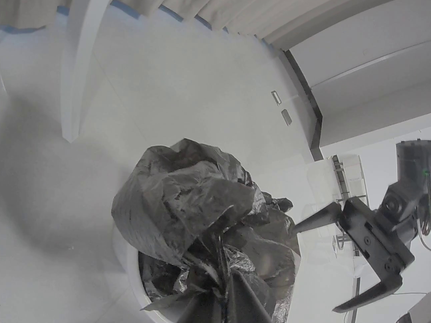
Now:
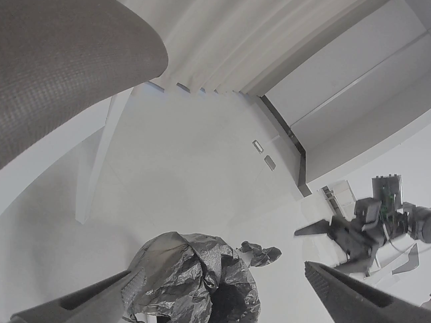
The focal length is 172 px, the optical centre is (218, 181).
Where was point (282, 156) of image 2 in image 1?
[299, 115]
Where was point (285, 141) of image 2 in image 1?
[304, 102]
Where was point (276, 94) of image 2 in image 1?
[301, 51]
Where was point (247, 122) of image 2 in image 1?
[267, 72]
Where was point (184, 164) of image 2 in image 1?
[196, 96]
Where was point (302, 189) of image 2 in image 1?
[314, 153]
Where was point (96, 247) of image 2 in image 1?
[84, 170]
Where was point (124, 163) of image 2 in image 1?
[128, 82]
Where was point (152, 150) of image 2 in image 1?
[161, 74]
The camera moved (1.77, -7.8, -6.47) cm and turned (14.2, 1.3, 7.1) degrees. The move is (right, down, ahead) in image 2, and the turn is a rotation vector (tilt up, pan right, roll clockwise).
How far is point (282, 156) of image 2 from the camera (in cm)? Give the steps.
Match in image 1: (299, 115)
Lens distortion: too large to triangulate
Estimated depth ≈ 176.9 cm
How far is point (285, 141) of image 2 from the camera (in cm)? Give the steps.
Match in image 1: (304, 102)
Lens distortion: too large to triangulate
Estimated depth ≈ 222.6 cm
